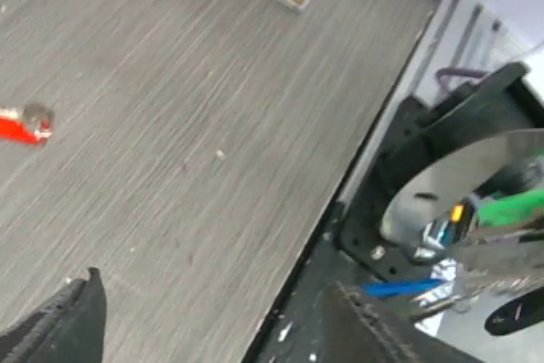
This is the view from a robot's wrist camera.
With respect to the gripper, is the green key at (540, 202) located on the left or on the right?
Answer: right
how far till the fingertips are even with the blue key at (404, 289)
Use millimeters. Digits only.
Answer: 192
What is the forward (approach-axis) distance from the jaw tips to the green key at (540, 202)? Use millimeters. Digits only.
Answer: 168
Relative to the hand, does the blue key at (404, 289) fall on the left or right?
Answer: right
